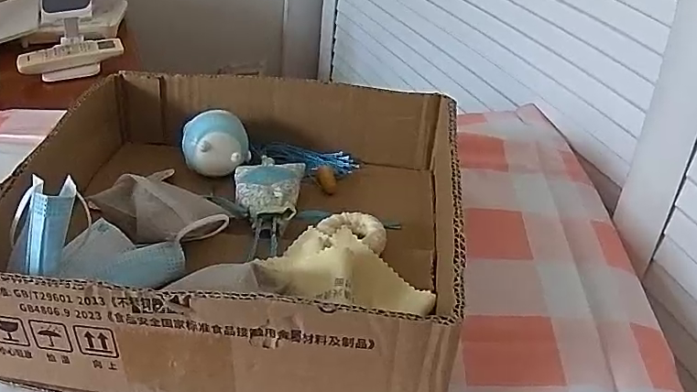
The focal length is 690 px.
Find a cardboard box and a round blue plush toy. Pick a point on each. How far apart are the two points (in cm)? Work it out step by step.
Cardboard box: at (217, 353), depth ≈ 30.3 cm
Round blue plush toy: at (217, 146), depth ≈ 45.0 cm
Difference across the image ≈ 13.0 cm
Depth difference = 45.0 - 30.3 = 14.7 cm
Total distance = √(difference across the image² + depth difference²) = √(13.0² + 14.7²) = 19.6 cm
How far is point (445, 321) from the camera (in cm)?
28.4
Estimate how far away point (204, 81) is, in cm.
47.7
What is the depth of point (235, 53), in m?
1.116
